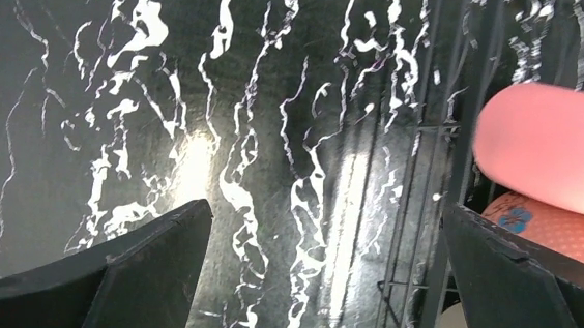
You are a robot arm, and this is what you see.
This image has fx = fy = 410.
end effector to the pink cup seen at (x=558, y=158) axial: 58 millimeters
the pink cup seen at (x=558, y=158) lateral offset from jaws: 123 millimeters to the right
